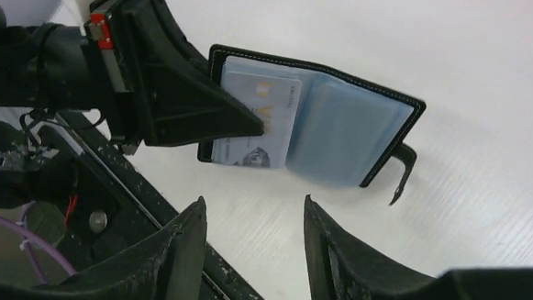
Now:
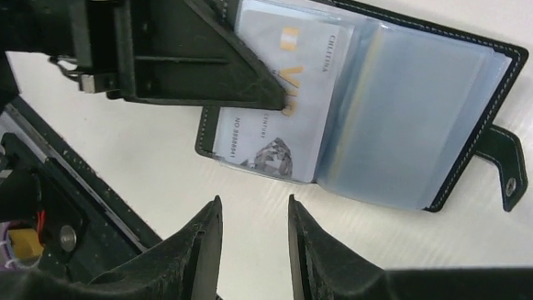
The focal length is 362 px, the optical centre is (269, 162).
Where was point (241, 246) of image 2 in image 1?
[262, 234]
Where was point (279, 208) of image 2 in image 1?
[297, 206]
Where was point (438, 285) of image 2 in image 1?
on the gripper
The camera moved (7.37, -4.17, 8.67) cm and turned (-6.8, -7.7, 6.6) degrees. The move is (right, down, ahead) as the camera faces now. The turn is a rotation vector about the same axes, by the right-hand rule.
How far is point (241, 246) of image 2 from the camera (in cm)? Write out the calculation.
Same point in image 1: (262, 234)
Lens distortion: small
Without the rotation = (262, 234) rotated by (6.8, 7.7, -6.6) degrees = (316, 188)
Shift in x = 316 - 241 = 75 px
Pixels from centre = 316 - 269 = 47 px
Depth = (focal length * move right - pixels from centre * move ahead) / shift = (362 * 7.37 - 47 * 8.67) / 75 = (2667.94 - 407.49) / 75 = 2260.45 / 75 = 30.1 cm
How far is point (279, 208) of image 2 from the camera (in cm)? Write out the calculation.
Same point in image 1: (297, 206)
Lens distortion: small
Without the rotation = (297, 206) rotated by (6.8, 7.7, -6.6) degrees = (349, 157)
Shift in x = 349 - 279 = 70 px
Pixels from centre = 349 - 269 = 80 px
Depth = (focal length * move right - pixels from centre * move ahead) / shift = (362 * 7.37 - 80 * 8.67) / 70 = (2667.94 - 693.6) / 70 = 1974.34 / 70 = 28.2 cm
